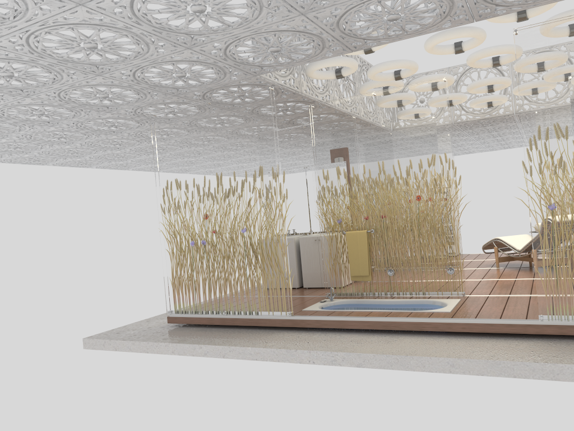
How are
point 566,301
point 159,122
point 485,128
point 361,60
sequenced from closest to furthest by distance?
1. point 566,301
2. point 159,122
3. point 361,60
4. point 485,128

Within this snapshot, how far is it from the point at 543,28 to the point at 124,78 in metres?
4.20

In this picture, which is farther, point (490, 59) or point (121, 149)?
point (121, 149)

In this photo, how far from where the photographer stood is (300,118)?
8578 millimetres

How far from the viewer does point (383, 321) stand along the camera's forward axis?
510cm

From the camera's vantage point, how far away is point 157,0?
3.70 meters

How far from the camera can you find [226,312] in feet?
19.6

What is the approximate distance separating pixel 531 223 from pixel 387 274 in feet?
7.28

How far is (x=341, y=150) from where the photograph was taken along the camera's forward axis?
655cm

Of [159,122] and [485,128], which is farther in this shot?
[485,128]

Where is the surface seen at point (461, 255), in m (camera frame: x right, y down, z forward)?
(2.07, 0.48, 5.91)

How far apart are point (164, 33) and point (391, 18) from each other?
200cm

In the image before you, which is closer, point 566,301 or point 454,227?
point 566,301

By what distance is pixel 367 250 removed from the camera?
6343 millimetres

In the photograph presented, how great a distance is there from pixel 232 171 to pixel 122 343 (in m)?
2.41

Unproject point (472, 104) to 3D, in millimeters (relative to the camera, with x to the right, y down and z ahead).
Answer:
(3653, -2194, 9802)

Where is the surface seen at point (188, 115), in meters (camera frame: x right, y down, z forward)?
(-1.22, -1.24, 6.15)

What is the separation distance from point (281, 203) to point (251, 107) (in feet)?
3.79

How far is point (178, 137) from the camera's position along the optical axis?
245 inches

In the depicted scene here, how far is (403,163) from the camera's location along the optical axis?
6173 mm

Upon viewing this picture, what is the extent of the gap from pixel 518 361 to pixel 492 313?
1013mm

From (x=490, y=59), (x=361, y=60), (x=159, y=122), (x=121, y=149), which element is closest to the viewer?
(x=159, y=122)

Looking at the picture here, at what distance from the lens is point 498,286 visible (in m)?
6.37
